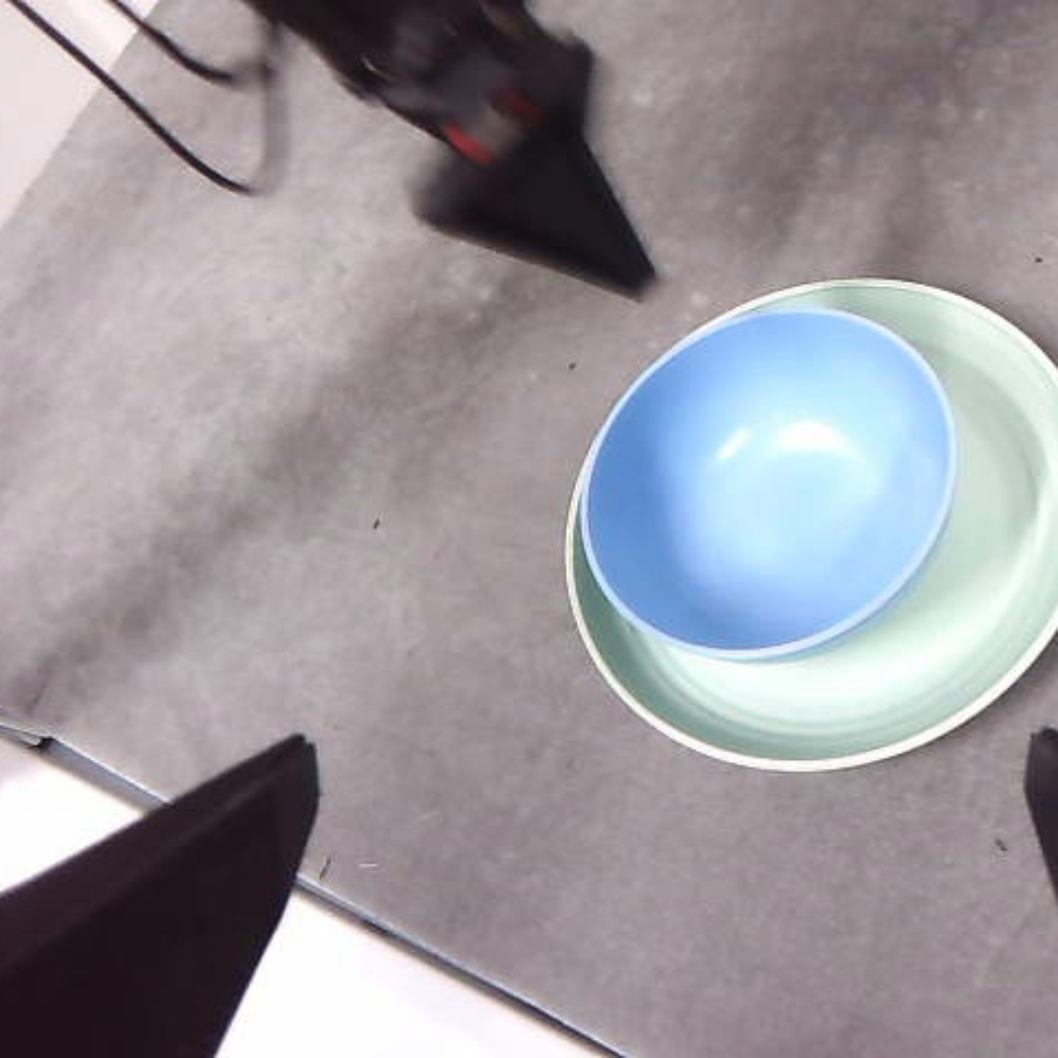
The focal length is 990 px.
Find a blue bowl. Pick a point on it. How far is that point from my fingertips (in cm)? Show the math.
Where the fingertips would meet: at (680, 764), depth ≈ 12.3 cm
Blue bowl: at (765, 474), depth ≈ 41.0 cm
Ahead = object depth − fingertip depth = 41.0 − 12.3 = 28.7 cm
Right of the fingertips ≈ 3.8 cm
Down from the fingertips ≈ -5.1 cm
Distance = √(ahead² + right² + down²) = √(28.7² + 3.8² + (-5.1)²) = 29.4 cm
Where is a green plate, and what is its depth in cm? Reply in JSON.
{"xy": [1010, 549], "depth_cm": 35.7}
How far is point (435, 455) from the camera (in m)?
0.483
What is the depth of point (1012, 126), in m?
0.439
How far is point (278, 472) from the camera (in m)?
0.518
